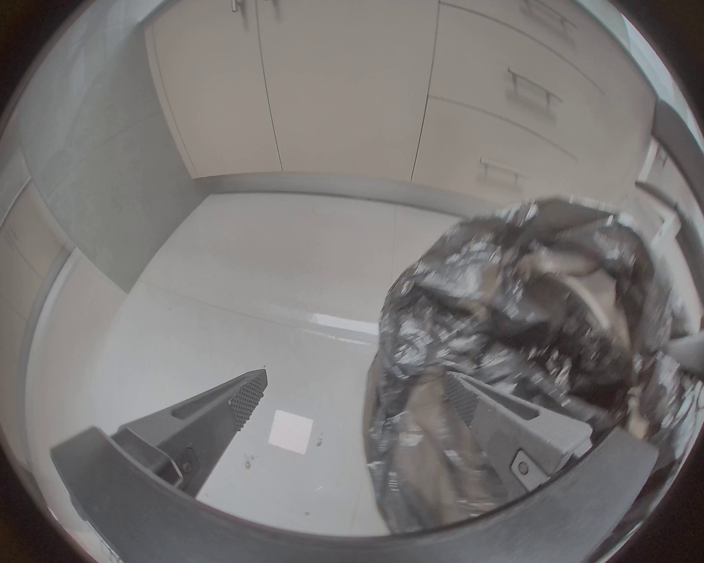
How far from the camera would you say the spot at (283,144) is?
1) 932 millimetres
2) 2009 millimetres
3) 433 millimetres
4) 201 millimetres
3
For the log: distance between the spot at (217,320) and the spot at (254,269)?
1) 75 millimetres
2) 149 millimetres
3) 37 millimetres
2
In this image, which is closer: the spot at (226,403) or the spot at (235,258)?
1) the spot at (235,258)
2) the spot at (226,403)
2
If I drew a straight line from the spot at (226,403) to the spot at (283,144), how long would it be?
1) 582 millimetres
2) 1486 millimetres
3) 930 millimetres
1
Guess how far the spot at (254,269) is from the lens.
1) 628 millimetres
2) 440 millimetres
2
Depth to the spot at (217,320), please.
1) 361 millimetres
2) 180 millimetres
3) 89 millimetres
1
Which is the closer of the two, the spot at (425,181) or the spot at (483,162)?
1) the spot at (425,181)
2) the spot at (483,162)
2
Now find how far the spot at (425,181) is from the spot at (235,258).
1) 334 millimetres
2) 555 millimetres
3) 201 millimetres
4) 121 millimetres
2
